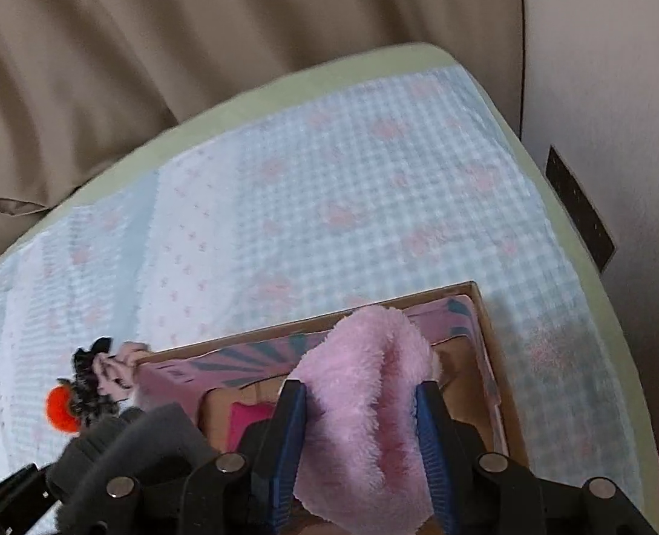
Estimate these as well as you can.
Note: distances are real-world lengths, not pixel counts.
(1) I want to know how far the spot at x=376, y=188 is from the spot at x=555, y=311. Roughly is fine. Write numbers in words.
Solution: Ten inches
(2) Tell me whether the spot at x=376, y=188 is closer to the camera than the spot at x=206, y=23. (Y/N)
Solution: Y
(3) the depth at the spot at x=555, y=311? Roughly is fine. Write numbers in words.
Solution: Twelve inches
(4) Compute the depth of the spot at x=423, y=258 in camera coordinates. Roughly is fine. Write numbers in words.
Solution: Fifteen inches
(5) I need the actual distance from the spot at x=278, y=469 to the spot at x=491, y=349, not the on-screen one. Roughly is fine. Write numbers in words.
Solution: Seven inches
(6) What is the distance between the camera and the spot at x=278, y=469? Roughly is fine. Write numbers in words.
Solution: Three inches
